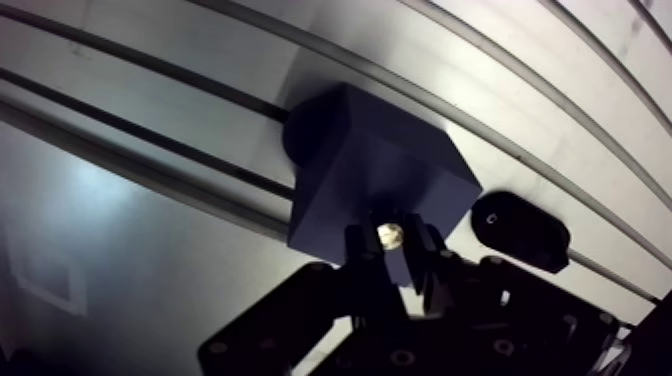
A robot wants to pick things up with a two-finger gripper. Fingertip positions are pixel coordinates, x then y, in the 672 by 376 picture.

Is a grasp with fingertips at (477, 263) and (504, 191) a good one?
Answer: No

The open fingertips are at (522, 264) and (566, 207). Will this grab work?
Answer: Yes

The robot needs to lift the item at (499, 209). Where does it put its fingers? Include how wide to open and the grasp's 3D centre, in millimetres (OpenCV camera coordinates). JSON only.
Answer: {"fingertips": [[503, 265], [552, 190]], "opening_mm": 75, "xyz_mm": [160, 30, 267]}

